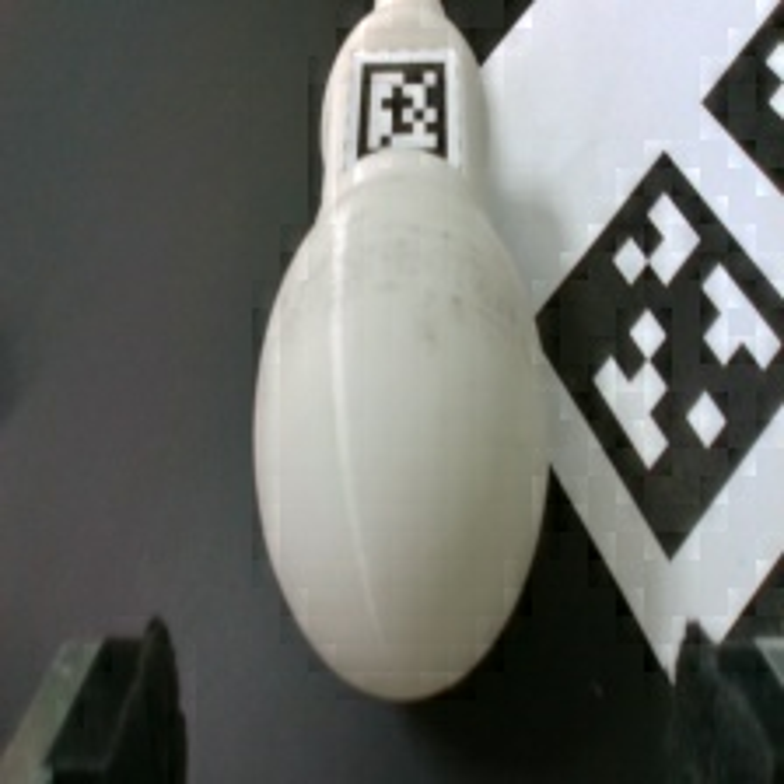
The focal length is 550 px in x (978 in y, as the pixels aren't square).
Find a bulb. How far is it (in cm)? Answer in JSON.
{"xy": [400, 460], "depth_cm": 8.8}
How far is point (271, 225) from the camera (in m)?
0.18
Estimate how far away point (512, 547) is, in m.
0.10
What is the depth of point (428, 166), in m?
0.11
